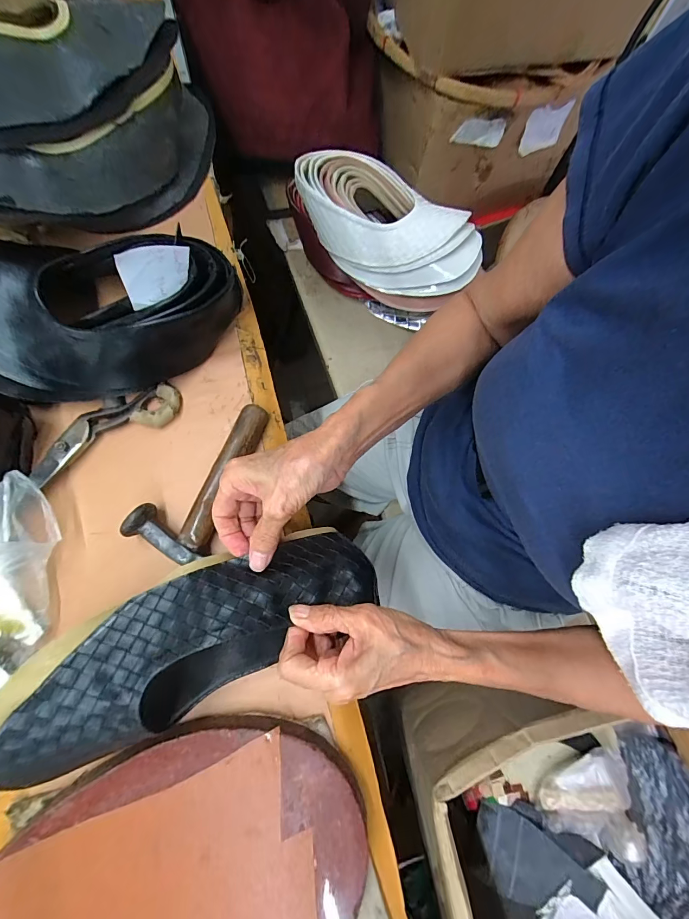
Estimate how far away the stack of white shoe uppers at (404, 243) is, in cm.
53.1
